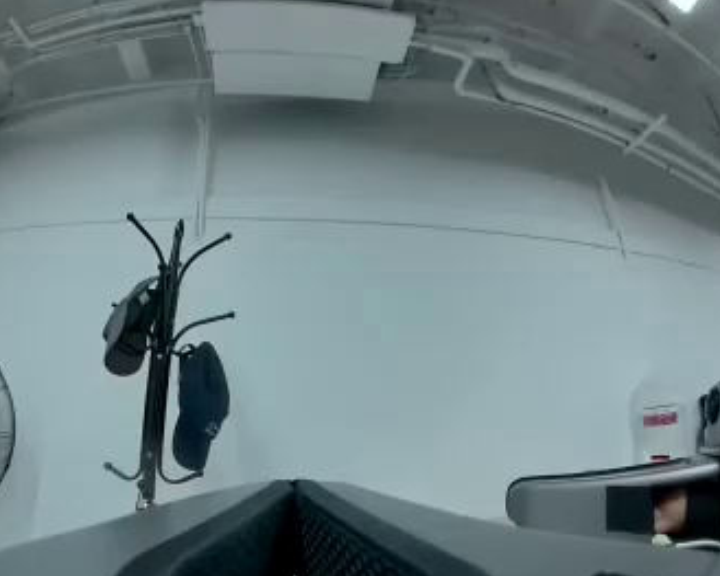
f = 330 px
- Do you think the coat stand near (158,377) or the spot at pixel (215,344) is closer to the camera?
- the coat stand near (158,377)
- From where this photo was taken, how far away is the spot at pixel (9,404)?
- 99.4 cm
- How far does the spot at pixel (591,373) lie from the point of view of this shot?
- 179.0 cm
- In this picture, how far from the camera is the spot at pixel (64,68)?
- 155.2 cm
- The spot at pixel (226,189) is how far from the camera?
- 177.7 cm
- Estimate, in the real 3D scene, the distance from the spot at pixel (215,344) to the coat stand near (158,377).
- 67.8 cm
